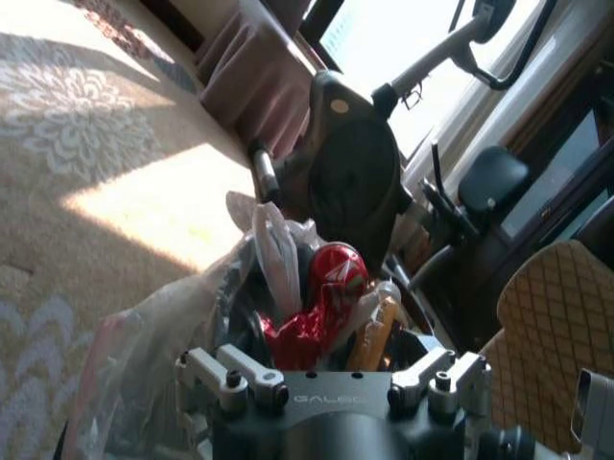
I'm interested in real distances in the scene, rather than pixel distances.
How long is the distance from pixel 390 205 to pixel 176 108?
1.11 m

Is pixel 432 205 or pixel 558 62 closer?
pixel 432 205

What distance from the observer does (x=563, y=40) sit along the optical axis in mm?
2574

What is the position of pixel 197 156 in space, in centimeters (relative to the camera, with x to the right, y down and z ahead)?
(-40.4, -20.3, 109.9)

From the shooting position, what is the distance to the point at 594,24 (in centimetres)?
247.6

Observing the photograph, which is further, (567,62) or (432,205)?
(567,62)

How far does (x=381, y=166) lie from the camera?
1.58 metres

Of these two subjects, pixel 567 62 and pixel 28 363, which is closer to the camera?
pixel 28 363

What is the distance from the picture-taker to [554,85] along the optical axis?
101.76 inches

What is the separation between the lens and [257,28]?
1.41 m

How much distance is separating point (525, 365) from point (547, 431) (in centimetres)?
10.4

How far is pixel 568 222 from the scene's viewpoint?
2519 mm

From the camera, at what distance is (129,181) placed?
0.76 meters

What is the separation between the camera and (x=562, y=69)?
2.56 metres

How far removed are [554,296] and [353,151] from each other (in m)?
0.99

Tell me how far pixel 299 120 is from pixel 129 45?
0.81 m

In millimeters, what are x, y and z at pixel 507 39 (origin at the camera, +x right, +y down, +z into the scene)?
(1524, -1128, 2408)
